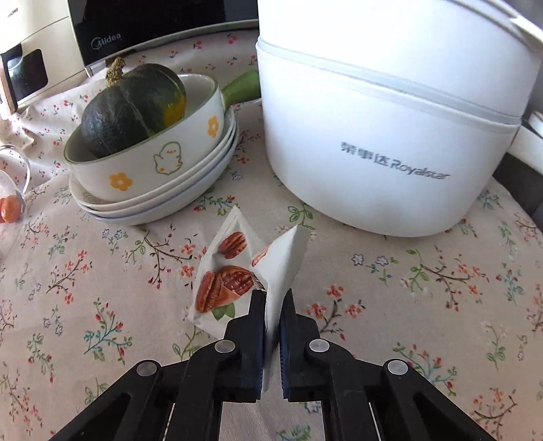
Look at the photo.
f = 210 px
<question>Along the viewing direction, how far away is the surface at 357,366? Measure in cm. No need to be exact. Don't use digits.</question>
<answer>Six centimetres.</answer>
<question>How far off is the surface at 357,366 from the surface at 237,363? Measure in cm. No need to be exact. Don't use digits.</question>
<answer>Four centimetres.</answer>
<question>Tell me the distance between the camera and the surface at 147,260. Measure in cm. No need to be exact. Don't use digits.</question>
<answer>Seventeen centimetres.</answer>
